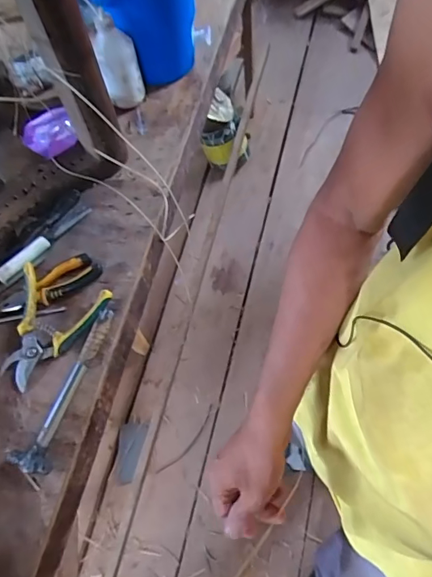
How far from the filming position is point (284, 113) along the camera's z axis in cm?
166.3

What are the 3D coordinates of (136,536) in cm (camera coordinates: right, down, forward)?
(-20.8, 65.0, 114.8)

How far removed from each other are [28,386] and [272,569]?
849 mm

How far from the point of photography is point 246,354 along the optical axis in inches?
51.95

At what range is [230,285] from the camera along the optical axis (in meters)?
1.45

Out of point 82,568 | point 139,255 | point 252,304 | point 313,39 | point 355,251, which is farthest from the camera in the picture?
point 313,39

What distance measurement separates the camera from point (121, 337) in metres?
0.69

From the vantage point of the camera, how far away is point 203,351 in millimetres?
1331

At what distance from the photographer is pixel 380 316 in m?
0.34

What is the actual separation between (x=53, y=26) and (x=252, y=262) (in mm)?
1003

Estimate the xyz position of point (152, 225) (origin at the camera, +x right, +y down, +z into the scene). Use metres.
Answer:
(-0.104, -0.104, 0.718)

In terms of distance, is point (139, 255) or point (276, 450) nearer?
point (276, 450)

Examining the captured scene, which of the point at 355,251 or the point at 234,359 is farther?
the point at 234,359

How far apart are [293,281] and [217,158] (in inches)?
44.04

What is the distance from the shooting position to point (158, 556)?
1.13m

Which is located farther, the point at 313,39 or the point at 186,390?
the point at 313,39

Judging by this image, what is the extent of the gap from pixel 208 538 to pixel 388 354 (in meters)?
1.01

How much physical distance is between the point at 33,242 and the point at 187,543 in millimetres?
883

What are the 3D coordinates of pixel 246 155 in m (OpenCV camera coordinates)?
(0.104, -0.452, 1.498)

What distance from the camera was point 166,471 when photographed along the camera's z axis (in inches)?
47.36

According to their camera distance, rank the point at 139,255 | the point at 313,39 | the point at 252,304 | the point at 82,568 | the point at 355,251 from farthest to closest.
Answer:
the point at 313,39
the point at 252,304
the point at 82,568
the point at 139,255
the point at 355,251

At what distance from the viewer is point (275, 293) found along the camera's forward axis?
144.6cm

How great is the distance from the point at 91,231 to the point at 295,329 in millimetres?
423
